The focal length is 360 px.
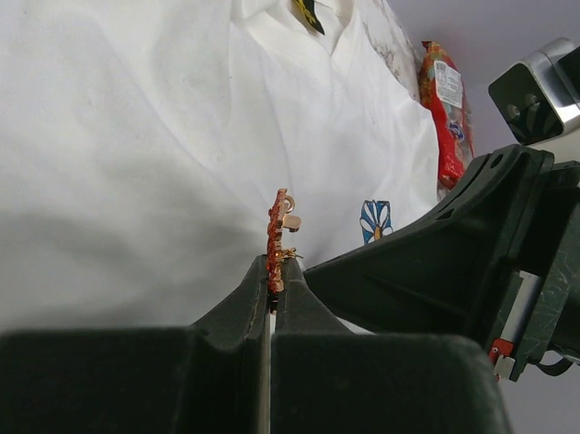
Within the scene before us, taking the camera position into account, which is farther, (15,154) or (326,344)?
(15,154)

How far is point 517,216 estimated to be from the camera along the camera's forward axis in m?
0.141

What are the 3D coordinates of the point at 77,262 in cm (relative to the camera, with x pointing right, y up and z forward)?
(-7.0, -1.5, 11.8)

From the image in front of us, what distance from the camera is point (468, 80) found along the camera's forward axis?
0.712 meters

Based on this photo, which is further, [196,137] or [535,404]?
[535,404]

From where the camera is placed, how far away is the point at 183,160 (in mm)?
160

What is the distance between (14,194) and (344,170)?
235 mm

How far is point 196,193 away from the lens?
0.163 meters

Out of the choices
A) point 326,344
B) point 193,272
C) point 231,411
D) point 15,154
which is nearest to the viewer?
point 326,344

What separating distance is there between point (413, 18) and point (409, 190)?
284mm

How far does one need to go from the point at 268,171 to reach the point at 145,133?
8.2cm

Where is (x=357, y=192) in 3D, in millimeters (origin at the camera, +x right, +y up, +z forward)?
(59, 22, 317)

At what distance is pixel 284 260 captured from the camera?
0.440 ft

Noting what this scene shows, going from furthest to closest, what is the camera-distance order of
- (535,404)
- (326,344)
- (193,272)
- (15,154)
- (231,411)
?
1. (535,404)
2. (193,272)
3. (15,154)
4. (231,411)
5. (326,344)

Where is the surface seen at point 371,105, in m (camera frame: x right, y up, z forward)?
(0.085, 0.116, 0.374)

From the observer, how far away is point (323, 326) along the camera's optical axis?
3.15 inches

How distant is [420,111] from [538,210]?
0.350m

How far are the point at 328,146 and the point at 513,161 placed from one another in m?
0.152

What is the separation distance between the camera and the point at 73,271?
0.116 metres

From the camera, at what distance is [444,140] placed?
54.9cm

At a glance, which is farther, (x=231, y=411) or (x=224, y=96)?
(x=224, y=96)

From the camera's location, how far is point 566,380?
628 mm

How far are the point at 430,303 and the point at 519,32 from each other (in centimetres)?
61.0
